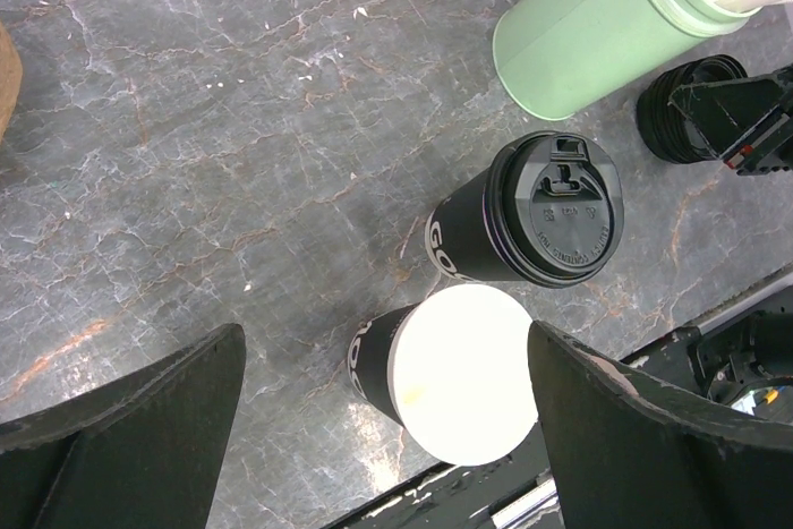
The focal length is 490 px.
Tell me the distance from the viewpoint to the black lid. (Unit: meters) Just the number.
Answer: 0.268
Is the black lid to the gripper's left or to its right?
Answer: right
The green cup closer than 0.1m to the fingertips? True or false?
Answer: false
